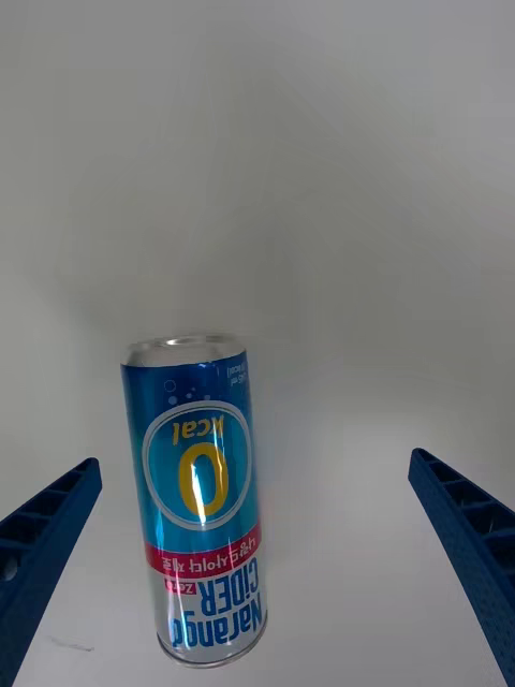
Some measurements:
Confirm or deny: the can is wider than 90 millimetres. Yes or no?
No
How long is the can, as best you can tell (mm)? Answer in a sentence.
The object referred to as the can is roughly 142 millimetres long.
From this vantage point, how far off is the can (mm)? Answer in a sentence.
In this image, the depth of the can is roughly 158 millimetres.
